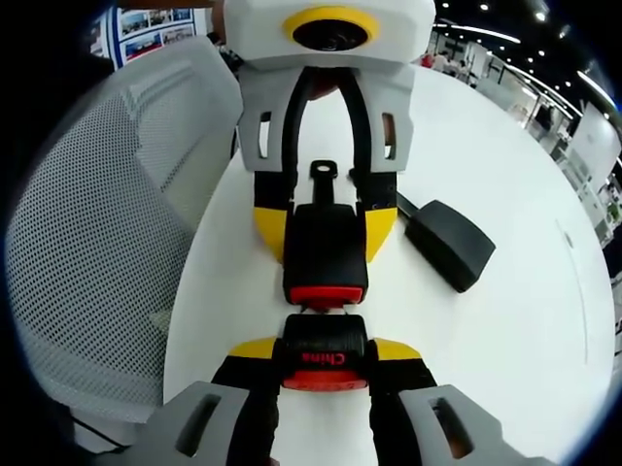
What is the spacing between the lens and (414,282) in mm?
150

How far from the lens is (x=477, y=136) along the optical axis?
12.36 inches

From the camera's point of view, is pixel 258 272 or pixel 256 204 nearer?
pixel 256 204

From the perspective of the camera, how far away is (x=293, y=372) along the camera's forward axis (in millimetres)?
94

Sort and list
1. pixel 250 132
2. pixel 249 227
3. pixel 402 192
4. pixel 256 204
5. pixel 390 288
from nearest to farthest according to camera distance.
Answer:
pixel 250 132 < pixel 256 204 < pixel 390 288 < pixel 249 227 < pixel 402 192

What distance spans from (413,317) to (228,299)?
0.141m

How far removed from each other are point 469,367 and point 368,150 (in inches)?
7.21

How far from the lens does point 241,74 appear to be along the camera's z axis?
0.079m

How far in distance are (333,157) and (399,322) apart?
0.190m

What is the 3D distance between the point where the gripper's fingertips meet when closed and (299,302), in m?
0.026

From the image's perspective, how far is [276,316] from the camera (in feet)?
0.453

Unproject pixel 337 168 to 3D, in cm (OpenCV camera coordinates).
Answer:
(2.4, -8.0, 21.9)

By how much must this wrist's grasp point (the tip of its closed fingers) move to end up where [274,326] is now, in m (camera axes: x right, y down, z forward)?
(-0.033, -0.001, 0.008)

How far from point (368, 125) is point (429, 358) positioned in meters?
0.163

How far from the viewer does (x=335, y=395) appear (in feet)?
0.355

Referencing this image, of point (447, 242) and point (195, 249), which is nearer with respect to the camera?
point (447, 242)

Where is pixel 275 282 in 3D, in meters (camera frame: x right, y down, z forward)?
(-0.031, 0.032, 0.151)

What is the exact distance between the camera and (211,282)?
149 millimetres

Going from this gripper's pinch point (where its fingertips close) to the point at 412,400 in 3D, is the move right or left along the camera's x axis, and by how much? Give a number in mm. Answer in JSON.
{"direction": "right", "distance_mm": 28}

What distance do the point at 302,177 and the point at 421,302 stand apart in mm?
166

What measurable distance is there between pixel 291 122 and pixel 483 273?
8.27 inches

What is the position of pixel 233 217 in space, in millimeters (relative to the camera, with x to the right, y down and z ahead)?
(-78, -21, 183)

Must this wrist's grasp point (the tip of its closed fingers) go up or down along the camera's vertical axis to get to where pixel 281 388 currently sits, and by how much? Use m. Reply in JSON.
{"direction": "down", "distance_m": 0.038}

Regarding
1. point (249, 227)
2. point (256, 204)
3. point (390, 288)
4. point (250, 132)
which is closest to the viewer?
point (250, 132)

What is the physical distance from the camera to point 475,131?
330mm

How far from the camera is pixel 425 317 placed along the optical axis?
0.135 m

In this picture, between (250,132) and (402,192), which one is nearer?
(250,132)
